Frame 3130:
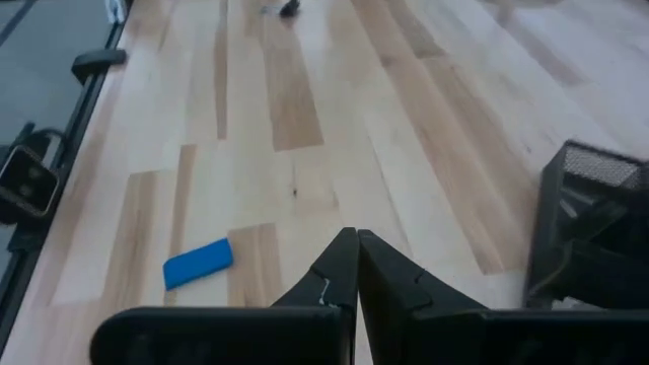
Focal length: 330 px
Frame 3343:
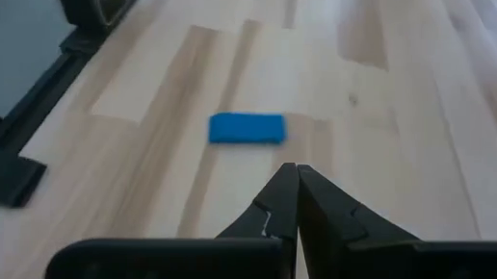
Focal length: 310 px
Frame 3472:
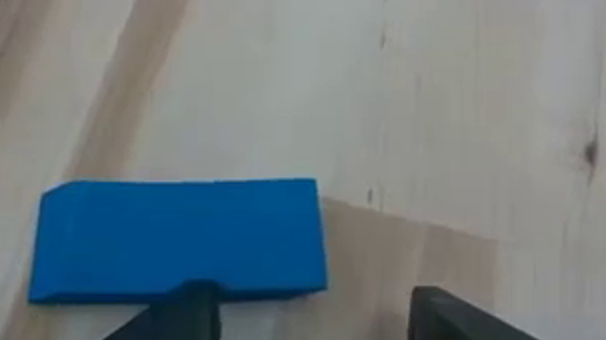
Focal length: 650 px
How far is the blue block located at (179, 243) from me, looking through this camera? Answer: ~99 mm
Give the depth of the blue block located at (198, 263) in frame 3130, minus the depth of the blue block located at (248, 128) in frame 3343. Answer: 31 mm
